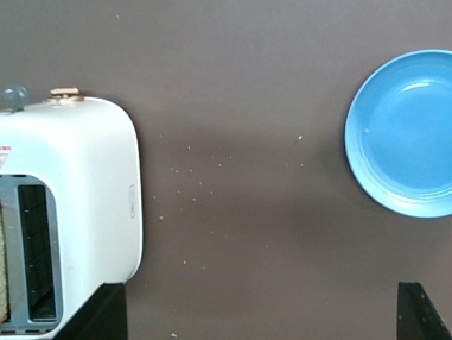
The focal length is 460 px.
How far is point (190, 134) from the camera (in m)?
0.558
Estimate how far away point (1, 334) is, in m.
0.417
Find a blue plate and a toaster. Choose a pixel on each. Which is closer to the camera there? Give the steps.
Blue plate: pixel (432, 119), depth ≈ 55.2 cm
Toaster: pixel (57, 161), depth ≈ 39.5 cm
Comparison: 39.5 < 55.2
Closer to the camera: toaster
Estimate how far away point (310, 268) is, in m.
0.581
